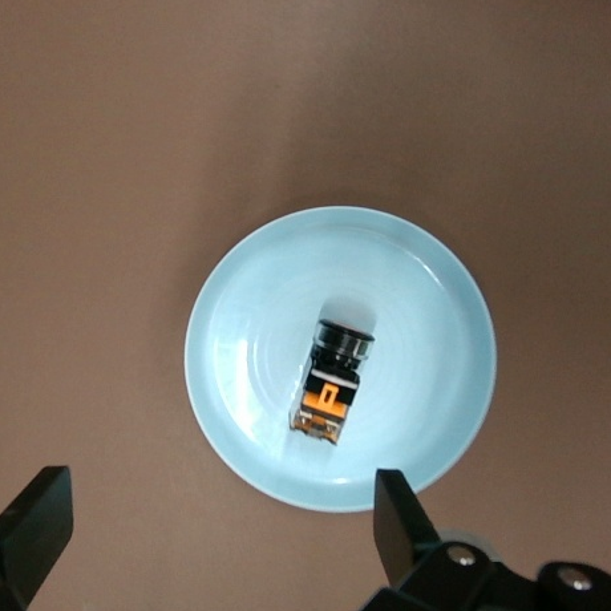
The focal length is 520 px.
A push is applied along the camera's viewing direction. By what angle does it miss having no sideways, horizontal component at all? Approximately 5 degrees.
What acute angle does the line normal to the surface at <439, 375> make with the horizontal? Approximately 86 degrees.
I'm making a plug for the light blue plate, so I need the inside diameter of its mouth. Approximately 170 mm.
